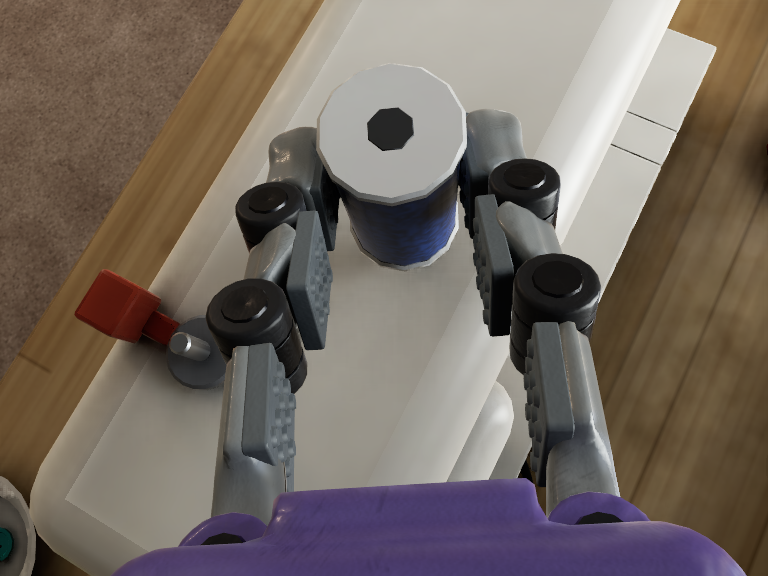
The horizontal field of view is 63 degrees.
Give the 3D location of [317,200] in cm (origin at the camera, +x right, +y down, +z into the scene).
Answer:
(-1.3, -1.7, 12.1)

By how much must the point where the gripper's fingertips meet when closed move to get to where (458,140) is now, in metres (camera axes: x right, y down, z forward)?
(0.011, -0.007, -0.014)

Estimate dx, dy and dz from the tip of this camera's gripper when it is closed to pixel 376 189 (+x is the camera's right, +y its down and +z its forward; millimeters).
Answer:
(-4, 2, -14)

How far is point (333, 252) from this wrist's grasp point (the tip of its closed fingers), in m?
0.07

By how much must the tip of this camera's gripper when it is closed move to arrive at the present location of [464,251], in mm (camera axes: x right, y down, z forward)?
(21, 9, 58)

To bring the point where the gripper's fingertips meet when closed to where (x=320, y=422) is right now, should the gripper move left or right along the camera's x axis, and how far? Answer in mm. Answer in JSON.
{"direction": "left", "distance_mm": 21}

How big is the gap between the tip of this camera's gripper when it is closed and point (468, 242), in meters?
0.06

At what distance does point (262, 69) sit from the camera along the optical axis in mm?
534

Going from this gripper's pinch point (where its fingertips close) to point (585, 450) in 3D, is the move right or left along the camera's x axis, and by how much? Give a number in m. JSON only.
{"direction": "right", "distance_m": 0.023}

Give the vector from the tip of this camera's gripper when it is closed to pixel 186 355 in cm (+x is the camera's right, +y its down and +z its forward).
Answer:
(-5.6, 3.8, 4.0)

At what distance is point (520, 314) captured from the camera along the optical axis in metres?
0.10

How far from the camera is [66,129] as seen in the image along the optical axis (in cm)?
139.9

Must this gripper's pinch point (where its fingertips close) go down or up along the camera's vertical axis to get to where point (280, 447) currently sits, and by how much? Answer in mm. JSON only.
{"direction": "down", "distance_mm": 42}

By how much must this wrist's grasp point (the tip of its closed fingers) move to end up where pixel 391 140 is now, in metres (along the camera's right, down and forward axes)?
(-0.001, -0.008, -0.013)

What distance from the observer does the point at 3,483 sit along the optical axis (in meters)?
0.45

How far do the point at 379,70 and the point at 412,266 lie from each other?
0.05 metres

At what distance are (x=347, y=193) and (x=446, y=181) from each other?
0.064 ft

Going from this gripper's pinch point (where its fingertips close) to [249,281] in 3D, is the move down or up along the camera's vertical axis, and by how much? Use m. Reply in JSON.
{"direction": "down", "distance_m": 0.019}

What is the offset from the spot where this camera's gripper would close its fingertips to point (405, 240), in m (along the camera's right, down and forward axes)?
(0.002, 0.009, 0.011)
